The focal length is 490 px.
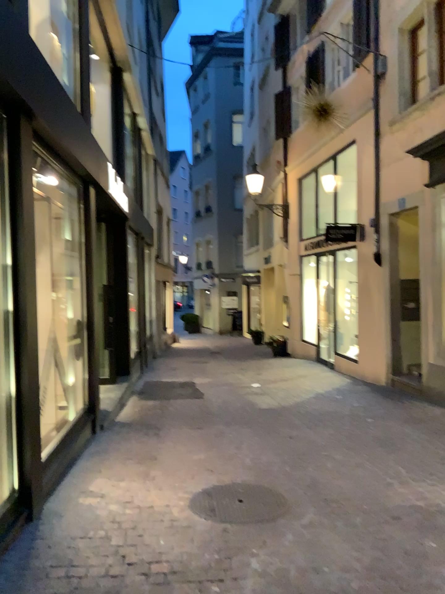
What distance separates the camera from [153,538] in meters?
2.83

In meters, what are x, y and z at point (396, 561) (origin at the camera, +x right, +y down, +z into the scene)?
(0.90, 1.39, 2.53)

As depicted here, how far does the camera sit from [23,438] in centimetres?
299

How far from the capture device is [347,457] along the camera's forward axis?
13.9 ft

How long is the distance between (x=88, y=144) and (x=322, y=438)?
11.1ft

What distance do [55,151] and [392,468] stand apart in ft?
12.0

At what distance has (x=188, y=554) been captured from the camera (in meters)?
2.64

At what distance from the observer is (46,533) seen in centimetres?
285

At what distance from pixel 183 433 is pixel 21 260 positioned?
2.64 m

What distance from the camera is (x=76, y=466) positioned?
3.99 m

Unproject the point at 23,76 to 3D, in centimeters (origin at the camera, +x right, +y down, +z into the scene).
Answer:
(-108, -117, 269)

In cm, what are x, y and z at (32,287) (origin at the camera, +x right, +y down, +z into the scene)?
(-117, -2, 306)

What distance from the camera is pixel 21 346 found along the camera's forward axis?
3.00 m

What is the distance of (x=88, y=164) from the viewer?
4.03 metres

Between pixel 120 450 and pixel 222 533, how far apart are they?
1806 millimetres

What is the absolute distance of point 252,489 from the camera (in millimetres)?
3482

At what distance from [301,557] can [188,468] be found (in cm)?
160
